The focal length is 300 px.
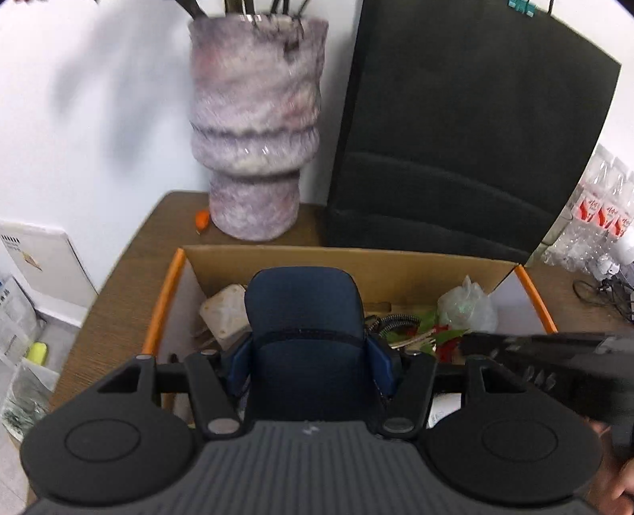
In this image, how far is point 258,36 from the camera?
0.172 m

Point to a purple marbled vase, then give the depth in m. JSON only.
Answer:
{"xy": [255, 130], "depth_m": 0.228}

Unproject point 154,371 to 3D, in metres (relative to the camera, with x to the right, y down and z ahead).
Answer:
(-0.052, 0.036, 0.081)

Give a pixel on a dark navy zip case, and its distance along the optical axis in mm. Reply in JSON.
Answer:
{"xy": [303, 314], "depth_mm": 138}

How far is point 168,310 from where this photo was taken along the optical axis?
0.185 m

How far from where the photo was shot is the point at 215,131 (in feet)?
0.756

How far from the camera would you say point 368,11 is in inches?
6.94

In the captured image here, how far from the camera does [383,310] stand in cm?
28.3

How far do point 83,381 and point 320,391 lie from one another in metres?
0.228

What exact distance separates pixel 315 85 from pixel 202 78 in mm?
99

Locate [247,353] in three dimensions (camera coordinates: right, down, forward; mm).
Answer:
(-30, 41, 123)

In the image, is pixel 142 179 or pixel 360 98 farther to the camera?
pixel 142 179

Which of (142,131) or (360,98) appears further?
(142,131)

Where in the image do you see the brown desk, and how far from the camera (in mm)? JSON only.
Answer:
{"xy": [130, 274], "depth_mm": 279}

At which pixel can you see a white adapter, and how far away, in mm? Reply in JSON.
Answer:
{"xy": [225, 314], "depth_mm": 221}

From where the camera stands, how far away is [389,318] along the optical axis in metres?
0.259

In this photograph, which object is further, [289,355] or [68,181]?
[68,181]

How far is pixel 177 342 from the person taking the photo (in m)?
0.194

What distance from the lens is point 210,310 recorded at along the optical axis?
8.81 inches

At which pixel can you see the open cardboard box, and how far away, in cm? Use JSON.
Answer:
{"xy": [417, 260], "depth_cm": 25.1}

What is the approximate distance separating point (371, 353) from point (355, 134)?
0.187 m

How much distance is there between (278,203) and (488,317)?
241 mm
